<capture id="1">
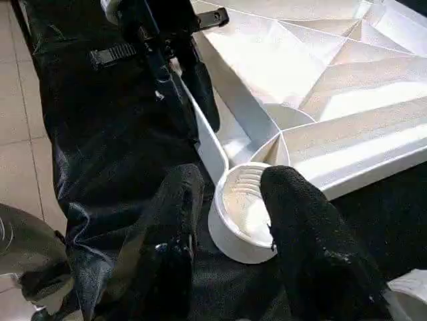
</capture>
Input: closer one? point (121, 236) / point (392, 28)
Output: Point (121, 236)
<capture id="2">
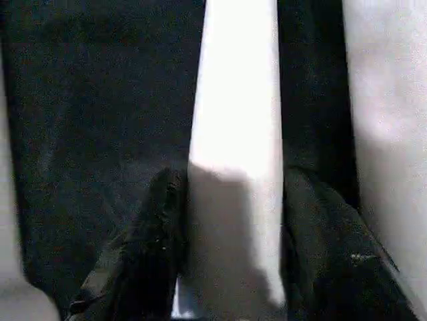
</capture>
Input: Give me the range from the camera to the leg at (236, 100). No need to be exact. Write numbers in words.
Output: Eleven centimetres
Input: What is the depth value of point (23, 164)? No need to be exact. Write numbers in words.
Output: Fifteen centimetres
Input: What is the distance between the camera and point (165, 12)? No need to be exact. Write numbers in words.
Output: Fifteen centimetres
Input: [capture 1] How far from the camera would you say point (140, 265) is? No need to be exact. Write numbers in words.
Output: Six centimetres
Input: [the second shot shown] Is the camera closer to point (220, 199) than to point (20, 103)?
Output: Yep
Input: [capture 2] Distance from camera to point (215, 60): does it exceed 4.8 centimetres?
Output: Yep
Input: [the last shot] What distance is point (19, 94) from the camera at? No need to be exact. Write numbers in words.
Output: Sixteen centimetres
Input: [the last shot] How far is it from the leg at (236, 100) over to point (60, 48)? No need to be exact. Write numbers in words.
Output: Twelve centimetres
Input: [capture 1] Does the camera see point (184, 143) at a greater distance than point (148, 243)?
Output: Yep
